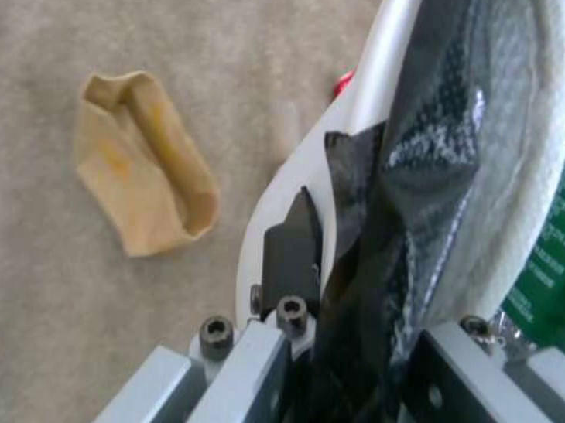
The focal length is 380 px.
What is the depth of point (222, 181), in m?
0.555
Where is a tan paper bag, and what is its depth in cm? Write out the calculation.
Location: (141, 162)
Opposite edges: (87, 188), (187, 133)
Size in the image = sqrt((187 - 87)^2 + (188 - 133)^2) = 114 px
Physical size: about 13.0 cm
Distance = focal length * physical size / size in the image = 380 * 13.0 / 114 = 43.3 cm
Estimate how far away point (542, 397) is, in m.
0.077
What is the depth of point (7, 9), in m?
0.433
